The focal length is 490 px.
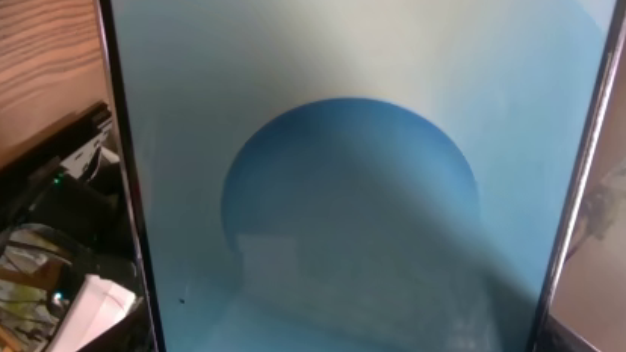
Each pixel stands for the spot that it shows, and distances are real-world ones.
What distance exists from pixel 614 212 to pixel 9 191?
2667 mm

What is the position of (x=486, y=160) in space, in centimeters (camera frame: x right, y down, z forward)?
(2.7, -0.2, 7.4)

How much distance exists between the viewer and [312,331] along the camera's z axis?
0.090 metres

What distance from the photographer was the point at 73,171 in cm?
48.6

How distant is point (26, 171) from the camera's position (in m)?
0.445

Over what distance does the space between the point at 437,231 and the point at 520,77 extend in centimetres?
2.8

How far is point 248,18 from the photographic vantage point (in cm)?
6.8

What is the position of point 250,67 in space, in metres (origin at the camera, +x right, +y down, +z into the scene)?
(-0.009, -0.016, 0.071)

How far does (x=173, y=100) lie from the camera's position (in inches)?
2.92

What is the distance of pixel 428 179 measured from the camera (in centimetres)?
7.6

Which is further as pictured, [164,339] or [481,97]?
[164,339]

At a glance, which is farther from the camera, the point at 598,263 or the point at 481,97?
the point at 598,263

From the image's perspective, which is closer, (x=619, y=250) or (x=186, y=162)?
(x=186, y=162)

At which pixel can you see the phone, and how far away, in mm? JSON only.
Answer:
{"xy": [365, 194], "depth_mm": 78}

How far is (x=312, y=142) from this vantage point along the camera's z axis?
7.5 cm

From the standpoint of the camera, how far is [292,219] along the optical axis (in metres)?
0.081

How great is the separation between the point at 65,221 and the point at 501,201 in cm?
44.8

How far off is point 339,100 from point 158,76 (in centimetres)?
2.7
